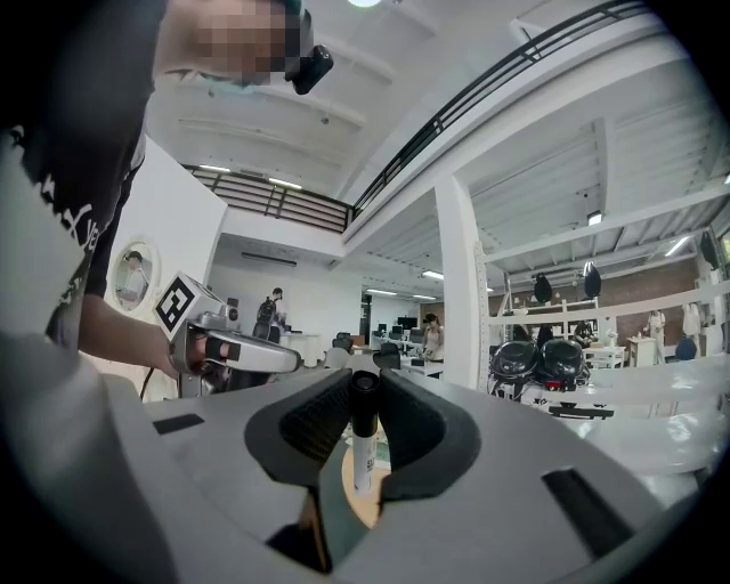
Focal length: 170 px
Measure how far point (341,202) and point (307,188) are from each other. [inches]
113.7 inches.
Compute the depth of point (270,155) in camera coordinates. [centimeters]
448.7 centimeters.
